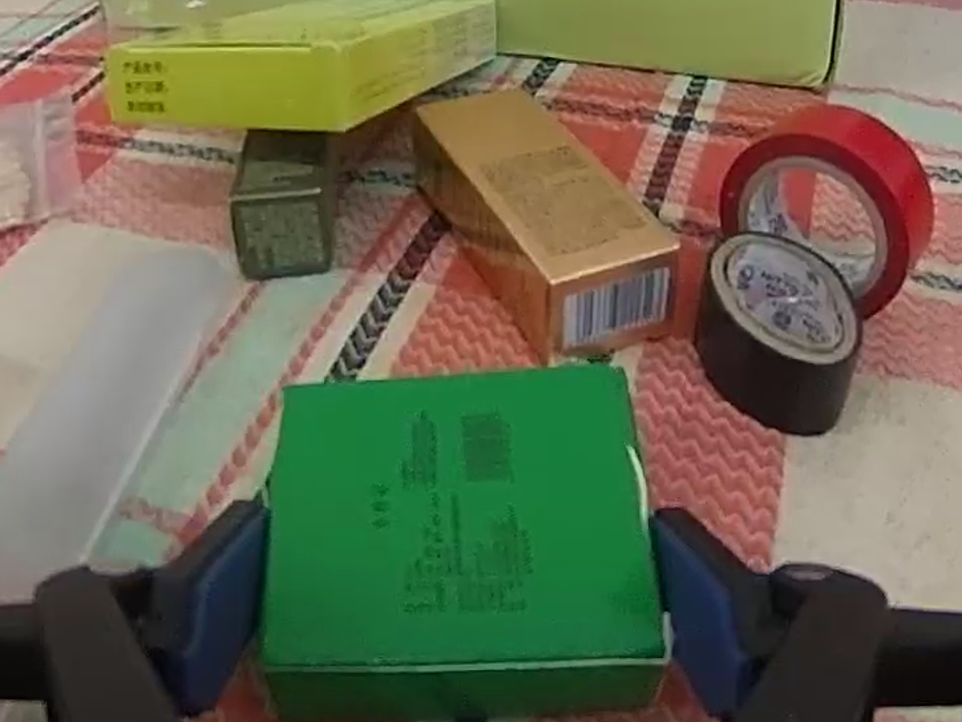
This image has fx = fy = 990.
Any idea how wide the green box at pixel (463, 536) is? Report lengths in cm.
5.3 centimetres.
